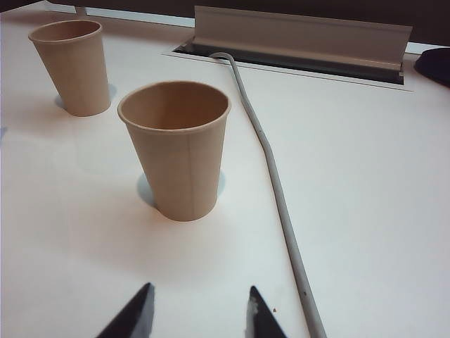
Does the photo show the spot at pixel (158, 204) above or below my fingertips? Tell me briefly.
The spot at pixel (158, 204) appears above the fingertips in the photo.

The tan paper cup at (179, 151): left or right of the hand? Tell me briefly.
Left, judging by the image.

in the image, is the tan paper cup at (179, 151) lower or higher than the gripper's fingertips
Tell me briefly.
The tan paper cup at (179, 151) is higher in the image.

